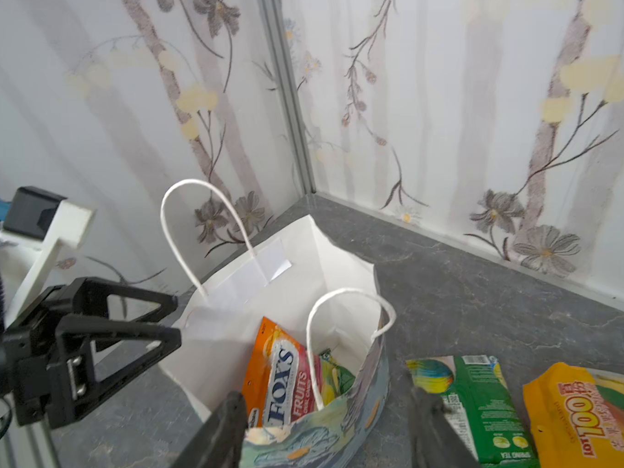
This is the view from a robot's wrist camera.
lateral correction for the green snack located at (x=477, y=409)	Right.
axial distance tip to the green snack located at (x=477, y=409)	7.9in.
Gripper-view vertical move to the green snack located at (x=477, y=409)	Down.
